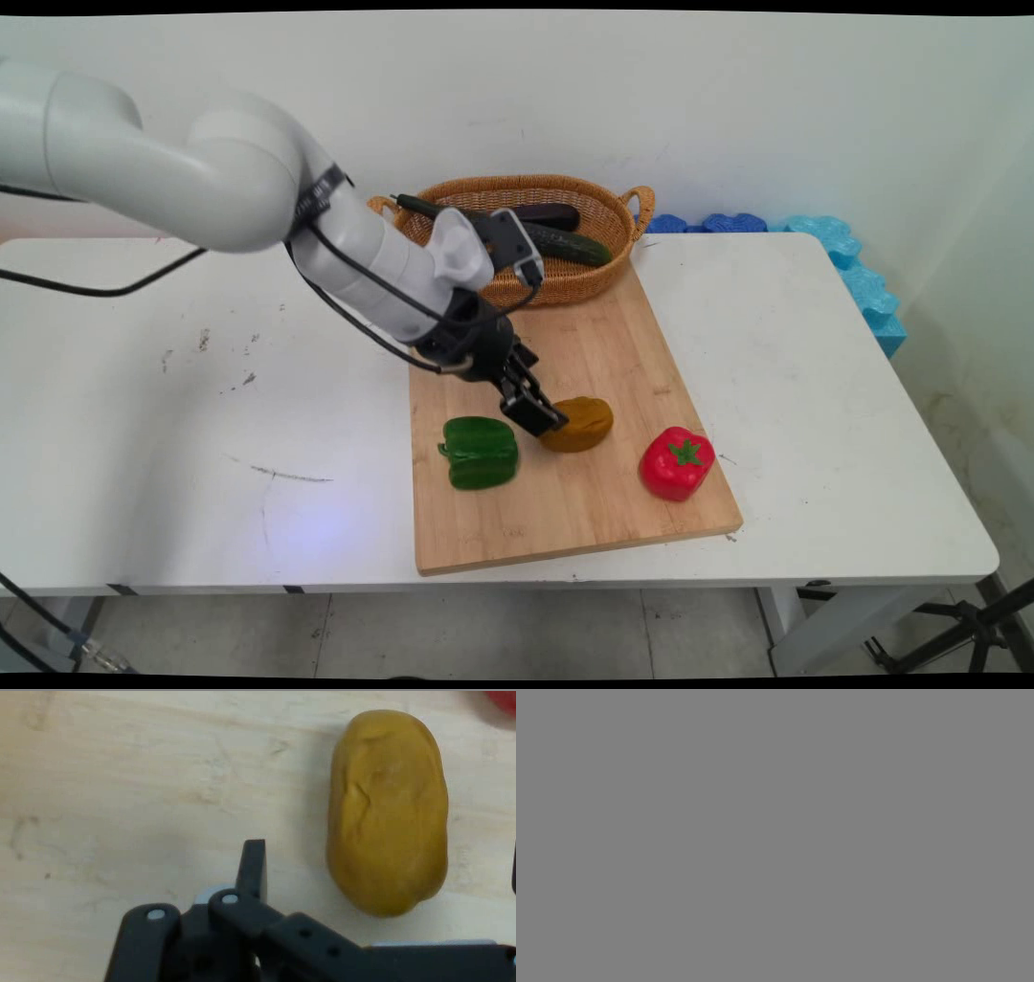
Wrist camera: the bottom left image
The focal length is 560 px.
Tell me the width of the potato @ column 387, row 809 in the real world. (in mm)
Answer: 52 millimetres or so.
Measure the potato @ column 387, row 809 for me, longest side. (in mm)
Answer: close to 93 millimetres
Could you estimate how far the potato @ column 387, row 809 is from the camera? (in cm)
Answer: About 24.0 centimetres from the camera.
